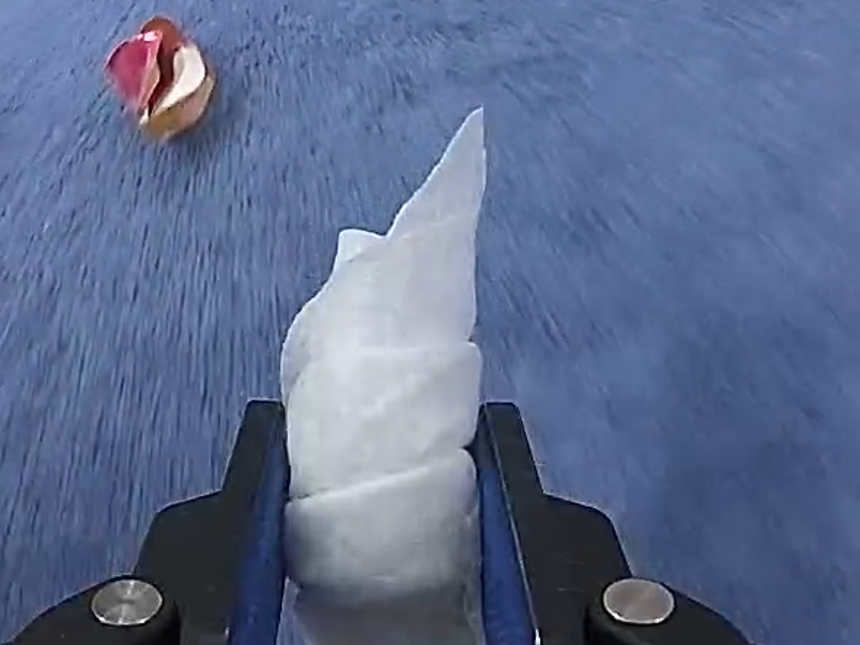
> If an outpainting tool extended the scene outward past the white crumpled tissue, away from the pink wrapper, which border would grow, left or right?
right
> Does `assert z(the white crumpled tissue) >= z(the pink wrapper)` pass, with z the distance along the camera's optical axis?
no
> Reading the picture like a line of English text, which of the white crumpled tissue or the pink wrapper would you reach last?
the white crumpled tissue
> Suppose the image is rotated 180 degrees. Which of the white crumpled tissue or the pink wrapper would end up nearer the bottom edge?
the pink wrapper
